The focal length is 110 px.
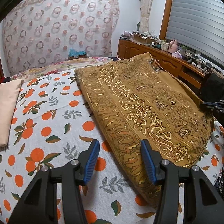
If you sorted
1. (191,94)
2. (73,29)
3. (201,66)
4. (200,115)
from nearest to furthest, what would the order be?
1. (200,115)
2. (191,94)
3. (201,66)
4. (73,29)

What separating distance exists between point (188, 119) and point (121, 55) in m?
2.192

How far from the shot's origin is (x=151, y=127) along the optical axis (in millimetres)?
166

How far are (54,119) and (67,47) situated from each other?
6.451ft

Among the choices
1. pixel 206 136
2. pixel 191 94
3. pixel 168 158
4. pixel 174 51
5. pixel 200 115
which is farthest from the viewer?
pixel 174 51

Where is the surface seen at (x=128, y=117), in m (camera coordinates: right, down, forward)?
(0.027, 0.009, 0.170)

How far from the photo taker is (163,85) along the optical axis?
26.5 cm

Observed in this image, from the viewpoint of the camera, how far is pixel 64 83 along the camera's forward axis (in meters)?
0.269

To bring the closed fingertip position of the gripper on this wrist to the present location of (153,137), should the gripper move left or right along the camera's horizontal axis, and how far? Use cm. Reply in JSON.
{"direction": "right", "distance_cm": 5.2}

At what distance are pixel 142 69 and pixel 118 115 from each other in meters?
0.244

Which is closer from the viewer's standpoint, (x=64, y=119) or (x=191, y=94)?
(x=64, y=119)

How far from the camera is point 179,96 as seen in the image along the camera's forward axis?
22.8 centimetres

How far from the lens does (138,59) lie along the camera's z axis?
0.349 m

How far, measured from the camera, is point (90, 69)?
0.962ft

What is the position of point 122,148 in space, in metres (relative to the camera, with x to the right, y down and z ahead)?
(0.013, 0.047, 0.129)

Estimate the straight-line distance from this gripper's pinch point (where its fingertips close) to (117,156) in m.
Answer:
0.021

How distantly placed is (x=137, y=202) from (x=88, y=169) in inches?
3.49

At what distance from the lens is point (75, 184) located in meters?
0.054

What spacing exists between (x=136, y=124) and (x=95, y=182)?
0.107 meters

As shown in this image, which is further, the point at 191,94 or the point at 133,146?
the point at 191,94

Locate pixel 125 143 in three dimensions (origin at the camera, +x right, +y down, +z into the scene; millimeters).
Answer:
(18, 41, 131)

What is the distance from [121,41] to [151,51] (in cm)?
87.6

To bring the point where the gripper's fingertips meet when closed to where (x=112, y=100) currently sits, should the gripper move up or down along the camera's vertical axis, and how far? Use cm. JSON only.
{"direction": "up", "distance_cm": 5.9}

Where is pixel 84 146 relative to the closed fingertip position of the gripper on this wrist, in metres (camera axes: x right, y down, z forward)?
(-0.052, 0.014, 0.021)

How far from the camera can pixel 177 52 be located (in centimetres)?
103.2

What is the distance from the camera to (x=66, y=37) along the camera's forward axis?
141.5 centimetres

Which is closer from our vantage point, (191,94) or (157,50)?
(191,94)
